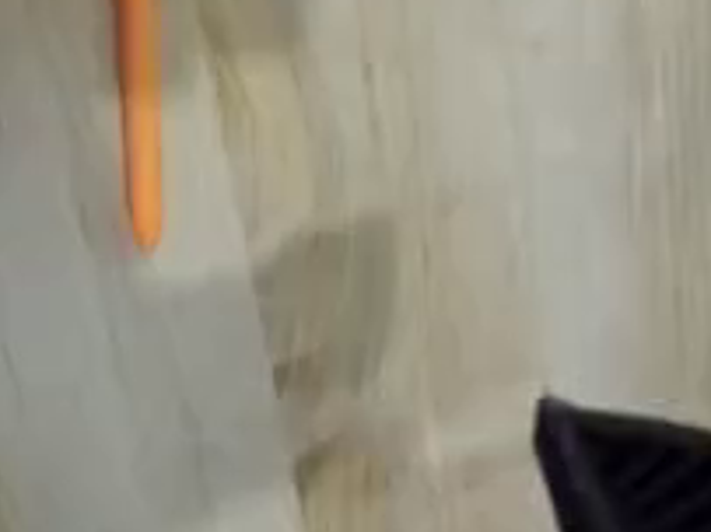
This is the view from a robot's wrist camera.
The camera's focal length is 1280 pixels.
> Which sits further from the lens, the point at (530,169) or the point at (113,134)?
The point at (530,169)
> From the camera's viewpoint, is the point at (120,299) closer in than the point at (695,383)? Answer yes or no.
Yes
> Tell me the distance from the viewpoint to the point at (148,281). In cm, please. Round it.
About 38 cm
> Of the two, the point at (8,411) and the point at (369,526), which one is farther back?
The point at (369,526)
